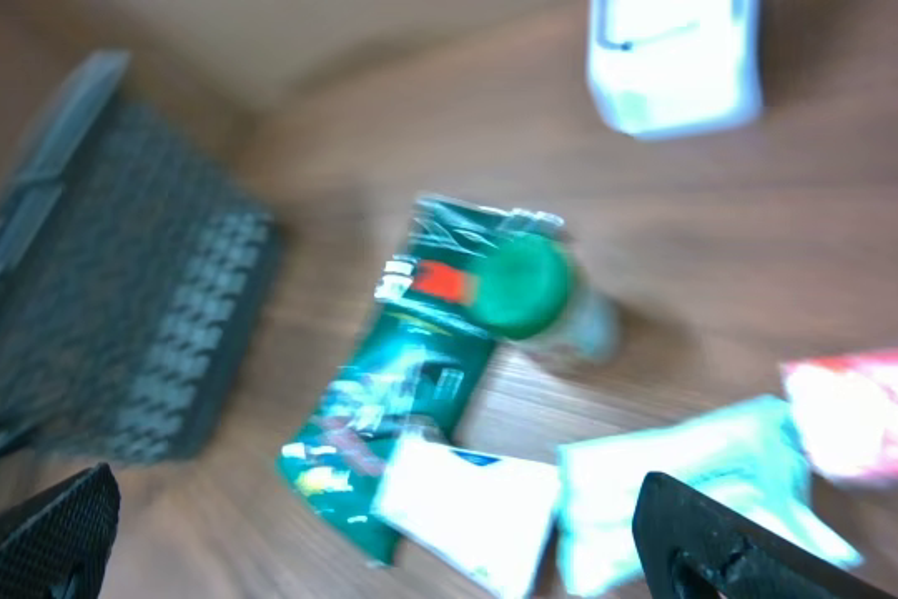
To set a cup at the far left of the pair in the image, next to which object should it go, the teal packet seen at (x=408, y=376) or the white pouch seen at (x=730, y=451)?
the teal packet
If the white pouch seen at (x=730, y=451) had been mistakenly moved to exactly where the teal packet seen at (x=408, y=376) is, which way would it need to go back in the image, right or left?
right
